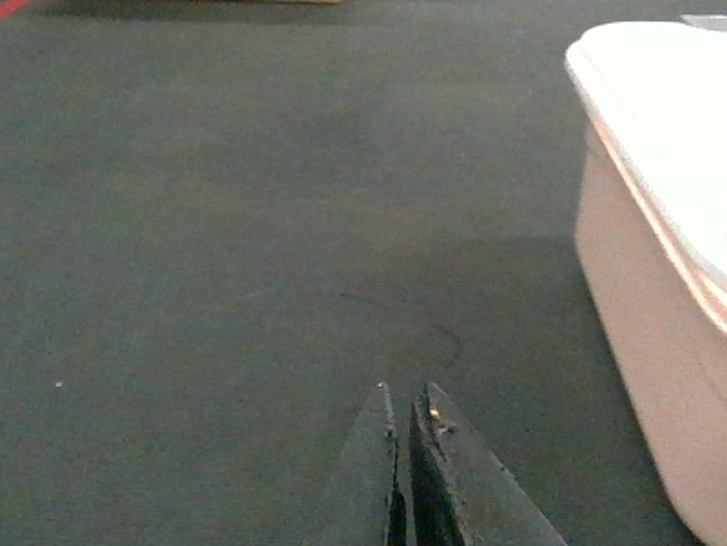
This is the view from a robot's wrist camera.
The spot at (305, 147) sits 70.3 centimetres from the camera.
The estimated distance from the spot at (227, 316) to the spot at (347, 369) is 9.4 centimetres.
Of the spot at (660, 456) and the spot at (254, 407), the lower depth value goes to the spot at (660, 456).
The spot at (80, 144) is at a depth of 70.0 centimetres.
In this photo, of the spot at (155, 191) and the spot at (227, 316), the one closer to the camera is the spot at (227, 316).
